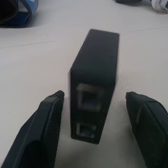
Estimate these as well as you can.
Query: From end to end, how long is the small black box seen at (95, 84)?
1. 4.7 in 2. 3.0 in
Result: 2
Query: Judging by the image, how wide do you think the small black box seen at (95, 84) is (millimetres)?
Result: 21 mm.
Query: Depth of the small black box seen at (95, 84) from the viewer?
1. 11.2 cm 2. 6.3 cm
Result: 2
